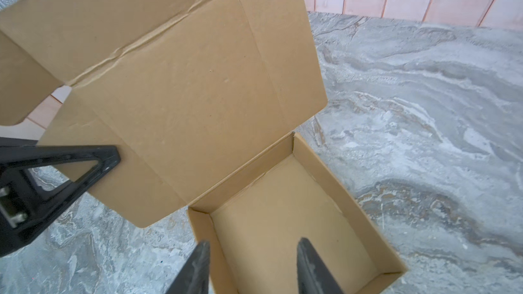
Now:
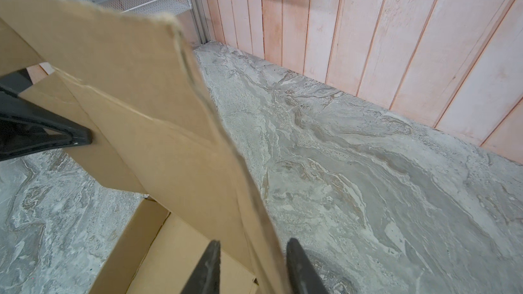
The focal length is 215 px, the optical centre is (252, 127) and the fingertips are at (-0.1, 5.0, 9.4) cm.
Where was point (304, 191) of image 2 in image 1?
[362, 124]
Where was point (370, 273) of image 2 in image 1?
[464, 182]
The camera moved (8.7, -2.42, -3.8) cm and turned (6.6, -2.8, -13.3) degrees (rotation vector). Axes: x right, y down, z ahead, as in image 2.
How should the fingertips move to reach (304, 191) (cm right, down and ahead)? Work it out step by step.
Match in image 1: (362, 124)
Lens distortion: small
Corrected for the turn = (362, 124) rotated by (-6.6, 2.8, 13.3) degrees = (372, 177)
Shift in x = 372 - 304 = 68 px
Pixels from centre = 372 - 252 = 120 px
Depth = (focal length * move right - pixels from centre * move ahead) / shift = (215 * 8.7 - 120 * (-3.8)) / 68 = (1870.5 - (-456)) / 68 = 2326.5 / 68 = 34.2 cm
Right of the camera ~ 8.3 cm
Down from the camera ~ 9.5 cm
Offset = (right, down, depth) - fingertips = (8.3, 9.5, 34.2) - (-0.1, 5.0, 9.4) = (8.4, 4.5, 24.8) cm
Would the fingertips close on that exact spot? no
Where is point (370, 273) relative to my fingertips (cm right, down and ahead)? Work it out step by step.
Match in image 1: (464, 182)
Lens distortion: small
Corrected for the turn = (464, 182) rotated by (-6.6, 2.8, 13.3) degrees = (474, 267)
Shift in x = 474 - 370 = 104 px
Pixels from centre = 474 - 252 = 222 px
Depth = (focal length * move right - pixels from centre * move ahead) / shift = (215 * 8.7 - 222 * (-3.8)) / 104 = (1870.5 - (-843.6)) / 104 = 2714.1 / 104 = 26.1 cm
Right of the camera ~ 14.5 cm
Down from the camera ~ 16.6 cm
Offset = (right, down, depth) - fingertips = (14.5, 16.6, 26.1) - (-0.1, 5.0, 9.4) = (14.6, 11.6, 16.7) cm
Would the fingertips close on that exact spot? no
